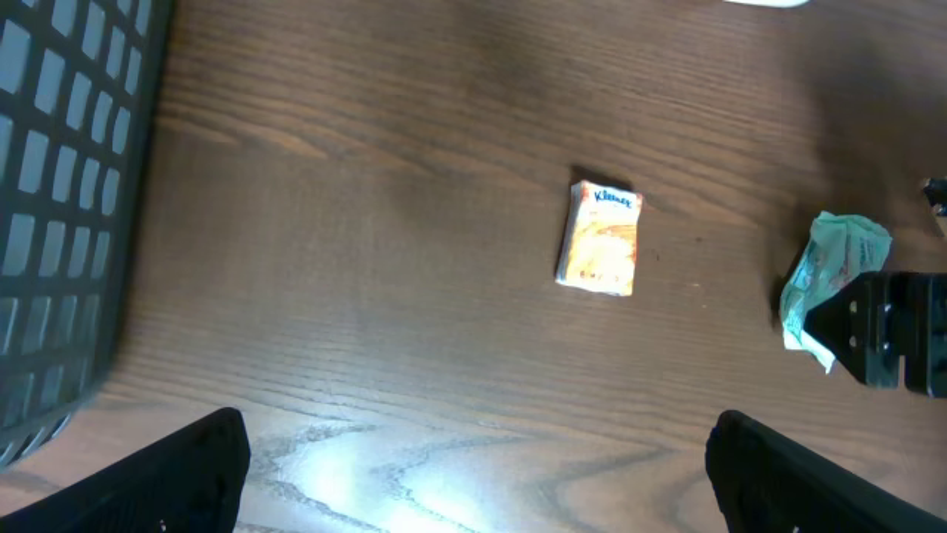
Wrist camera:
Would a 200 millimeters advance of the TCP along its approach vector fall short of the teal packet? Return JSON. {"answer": true}
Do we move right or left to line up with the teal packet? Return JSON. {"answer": "right"}
